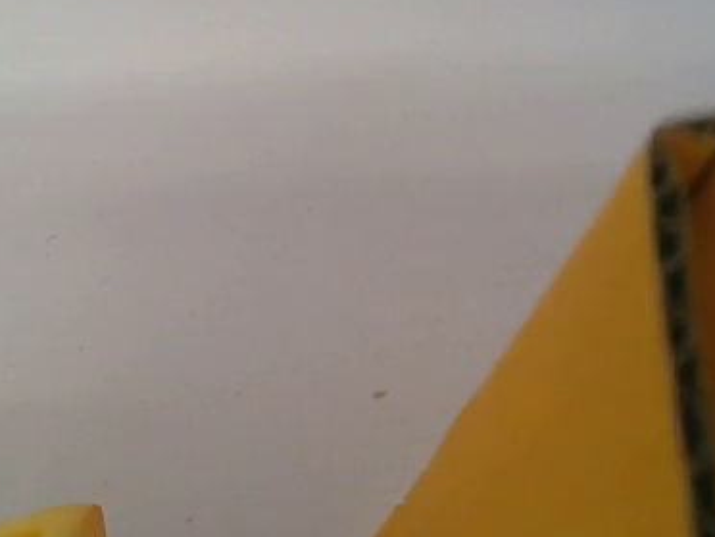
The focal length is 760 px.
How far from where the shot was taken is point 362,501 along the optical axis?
12.9cm

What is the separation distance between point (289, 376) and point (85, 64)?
9.3cm

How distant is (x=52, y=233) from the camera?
0.483 ft

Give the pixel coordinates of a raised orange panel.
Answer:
(585, 530)

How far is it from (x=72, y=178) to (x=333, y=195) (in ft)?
0.18

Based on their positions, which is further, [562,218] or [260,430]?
[562,218]

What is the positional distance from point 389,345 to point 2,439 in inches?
2.82

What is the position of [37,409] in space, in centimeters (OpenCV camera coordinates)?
(-5.6, 2.5, 12.8)

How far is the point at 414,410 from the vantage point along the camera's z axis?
139 millimetres

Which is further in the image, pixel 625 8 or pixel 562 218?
pixel 625 8

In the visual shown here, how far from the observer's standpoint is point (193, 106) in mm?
172

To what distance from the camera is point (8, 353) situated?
13.2 centimetres

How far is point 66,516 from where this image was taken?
0.270 feet

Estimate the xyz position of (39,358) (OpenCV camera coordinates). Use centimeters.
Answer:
(-5.8, 1.7, 13.2)

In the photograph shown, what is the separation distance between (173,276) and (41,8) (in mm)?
88

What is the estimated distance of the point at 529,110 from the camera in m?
0.19

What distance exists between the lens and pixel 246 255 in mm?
152

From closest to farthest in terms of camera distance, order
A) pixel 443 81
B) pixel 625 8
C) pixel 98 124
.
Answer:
pixel 98 124
pixel 443 81
pixel 625 8
